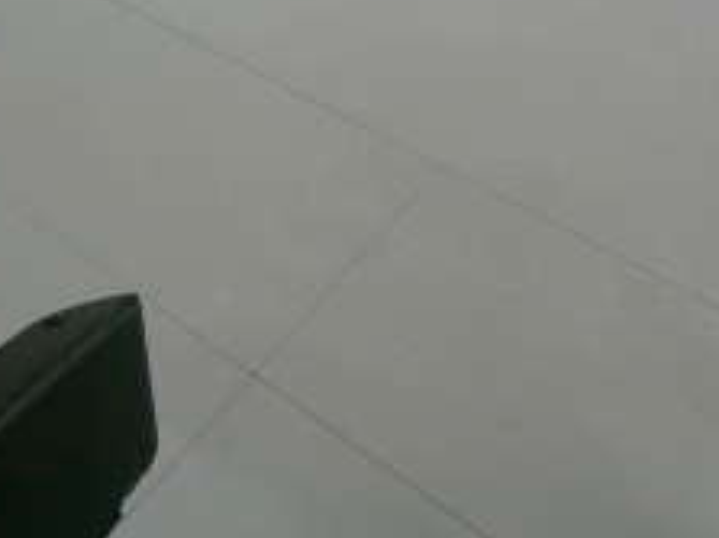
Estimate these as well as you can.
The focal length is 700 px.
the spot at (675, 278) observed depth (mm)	202
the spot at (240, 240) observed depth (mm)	226
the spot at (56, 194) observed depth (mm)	243
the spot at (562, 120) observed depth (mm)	240
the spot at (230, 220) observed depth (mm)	230
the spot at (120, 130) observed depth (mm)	258
